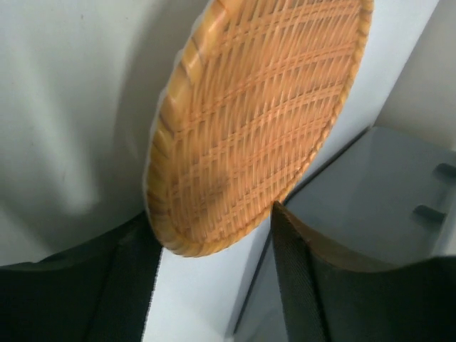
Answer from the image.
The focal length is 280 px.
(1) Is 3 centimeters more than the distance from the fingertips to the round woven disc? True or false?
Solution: false
